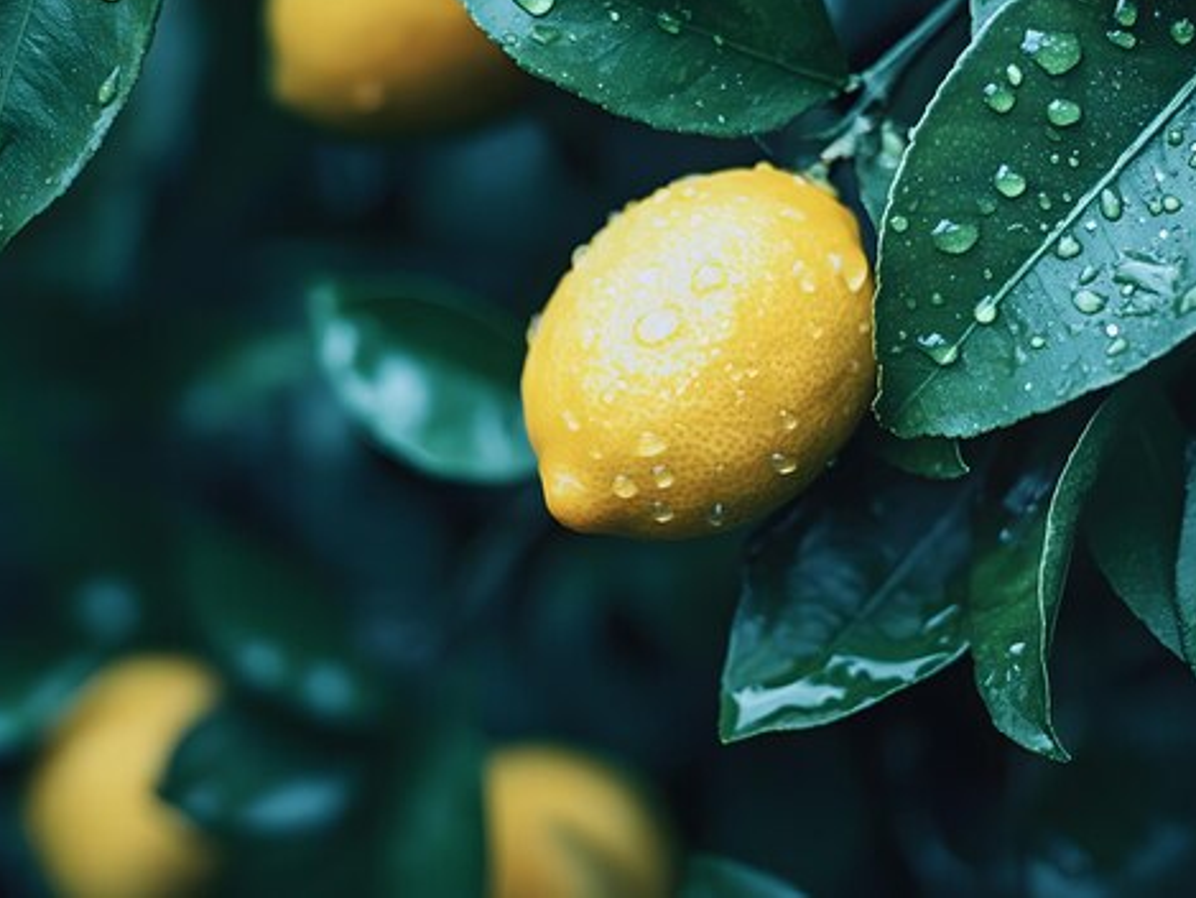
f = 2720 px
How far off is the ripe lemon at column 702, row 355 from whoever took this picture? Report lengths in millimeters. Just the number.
484
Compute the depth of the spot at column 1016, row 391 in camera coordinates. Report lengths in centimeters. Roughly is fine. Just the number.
47
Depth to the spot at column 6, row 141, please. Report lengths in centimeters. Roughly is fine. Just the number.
50
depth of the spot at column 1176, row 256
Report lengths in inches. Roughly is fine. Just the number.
18
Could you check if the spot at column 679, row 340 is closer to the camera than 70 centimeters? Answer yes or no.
Yes
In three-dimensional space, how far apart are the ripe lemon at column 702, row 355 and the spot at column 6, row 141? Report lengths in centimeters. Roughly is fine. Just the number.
13
